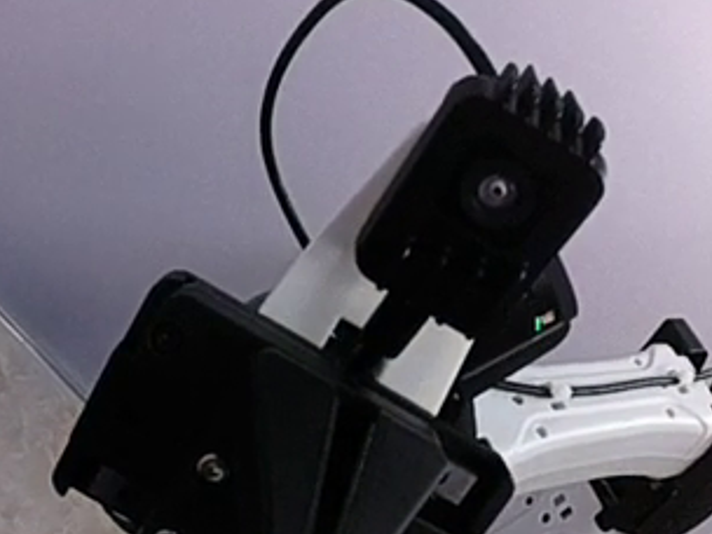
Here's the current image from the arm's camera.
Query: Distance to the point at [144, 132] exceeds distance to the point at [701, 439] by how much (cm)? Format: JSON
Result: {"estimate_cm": 29.7}
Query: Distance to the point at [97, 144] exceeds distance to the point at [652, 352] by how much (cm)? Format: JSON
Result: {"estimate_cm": 27.2}
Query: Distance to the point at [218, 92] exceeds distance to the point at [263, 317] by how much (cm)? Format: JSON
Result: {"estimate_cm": 49.1}
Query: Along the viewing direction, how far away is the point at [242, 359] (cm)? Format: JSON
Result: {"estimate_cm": 17.5}
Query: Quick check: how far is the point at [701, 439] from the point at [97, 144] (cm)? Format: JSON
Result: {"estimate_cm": 56.0}
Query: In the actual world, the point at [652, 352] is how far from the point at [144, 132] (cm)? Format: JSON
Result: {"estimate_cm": 47.2}
